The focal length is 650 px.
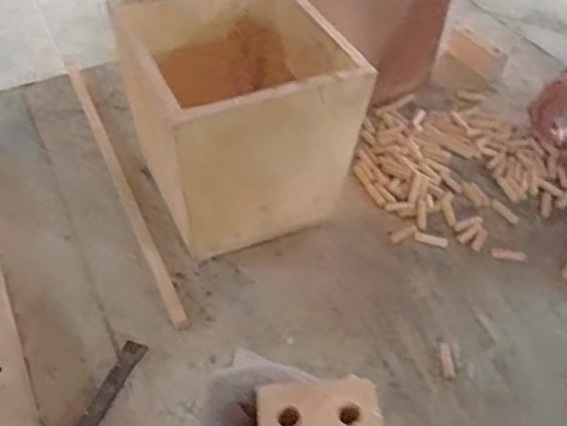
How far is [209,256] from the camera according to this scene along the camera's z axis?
0.808 m

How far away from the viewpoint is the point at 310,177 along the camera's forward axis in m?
0.751

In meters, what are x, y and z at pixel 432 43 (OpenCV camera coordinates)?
(0.225, -0.256, 1.006)

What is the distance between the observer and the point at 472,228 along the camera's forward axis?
2.800 feet

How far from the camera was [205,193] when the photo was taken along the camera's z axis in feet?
2.277

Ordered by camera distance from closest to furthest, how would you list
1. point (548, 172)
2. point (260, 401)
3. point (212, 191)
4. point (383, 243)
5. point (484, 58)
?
point (260, 401)
point (212, 191)
point (383, 243)
point (548, 172)
point (484, 58)

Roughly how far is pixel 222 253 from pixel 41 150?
336mm

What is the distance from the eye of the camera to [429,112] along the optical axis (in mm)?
1016

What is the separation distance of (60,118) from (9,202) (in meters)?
0.204

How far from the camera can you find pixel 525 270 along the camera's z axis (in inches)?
32.15

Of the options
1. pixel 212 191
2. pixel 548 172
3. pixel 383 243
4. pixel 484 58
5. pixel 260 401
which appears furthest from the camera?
pixel 484 58

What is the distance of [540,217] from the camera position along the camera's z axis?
2.884ft

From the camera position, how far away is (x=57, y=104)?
3.362 ft

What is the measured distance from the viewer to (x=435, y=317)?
762 millimetres

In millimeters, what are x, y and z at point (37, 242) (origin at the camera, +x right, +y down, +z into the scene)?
(-308, 37, 805)

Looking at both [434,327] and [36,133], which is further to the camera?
[36,133]

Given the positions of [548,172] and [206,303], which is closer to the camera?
[206,303]

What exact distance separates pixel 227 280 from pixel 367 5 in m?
0.424

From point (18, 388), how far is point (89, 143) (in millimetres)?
432

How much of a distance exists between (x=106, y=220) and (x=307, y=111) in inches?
13.08

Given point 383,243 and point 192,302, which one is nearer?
point 192,302

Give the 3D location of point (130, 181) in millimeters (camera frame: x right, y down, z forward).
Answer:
(-216, -44, 910)

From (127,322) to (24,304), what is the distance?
0.395ft
